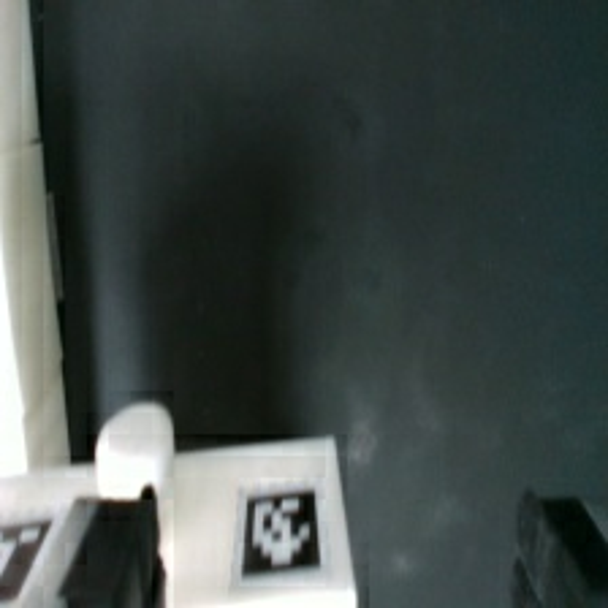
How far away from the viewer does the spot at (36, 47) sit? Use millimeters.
162 mm from the camera.
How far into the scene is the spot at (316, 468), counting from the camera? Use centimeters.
About 13.2 cm.
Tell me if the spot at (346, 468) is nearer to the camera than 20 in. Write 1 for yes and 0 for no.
1
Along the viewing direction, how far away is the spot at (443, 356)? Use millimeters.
Estimated at 194 mm.
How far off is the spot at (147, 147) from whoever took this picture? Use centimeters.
Roughly 17.1 cm from the viewpoint.
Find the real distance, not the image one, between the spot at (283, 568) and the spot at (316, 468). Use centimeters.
Roughly 2.7 cm.
